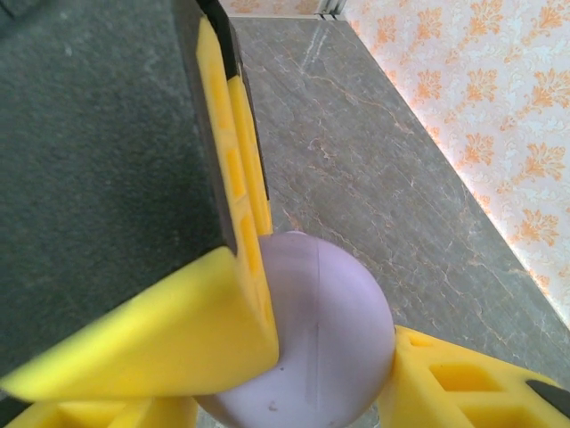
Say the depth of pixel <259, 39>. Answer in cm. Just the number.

57.2

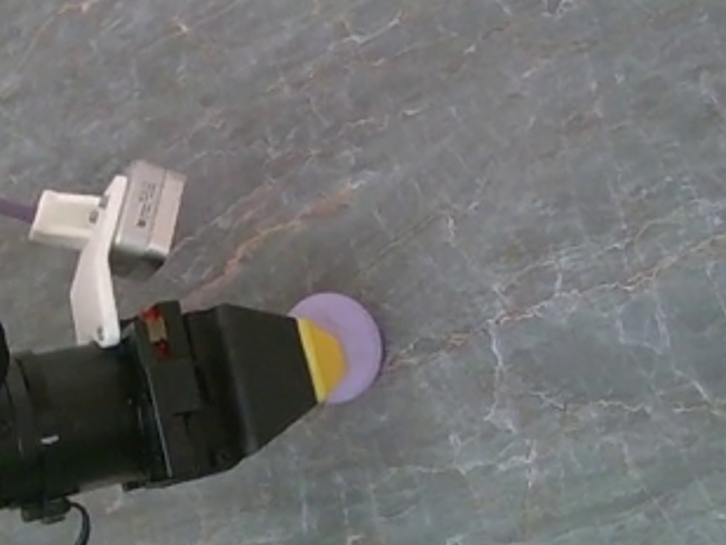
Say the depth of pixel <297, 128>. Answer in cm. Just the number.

51.4

